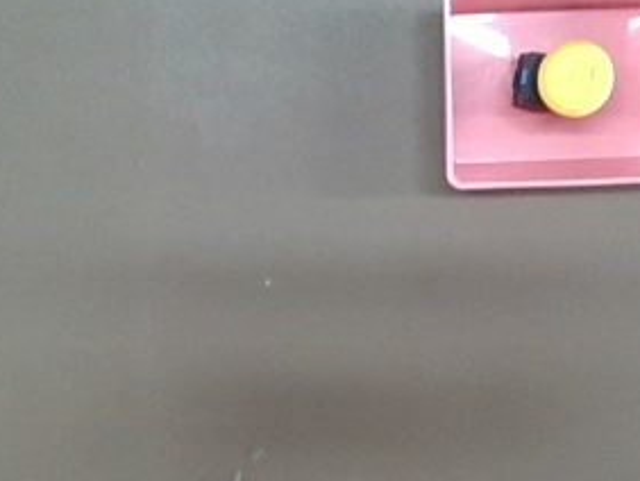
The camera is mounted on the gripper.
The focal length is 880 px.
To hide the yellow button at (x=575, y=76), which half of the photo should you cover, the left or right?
right
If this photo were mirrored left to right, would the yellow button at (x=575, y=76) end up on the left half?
yes
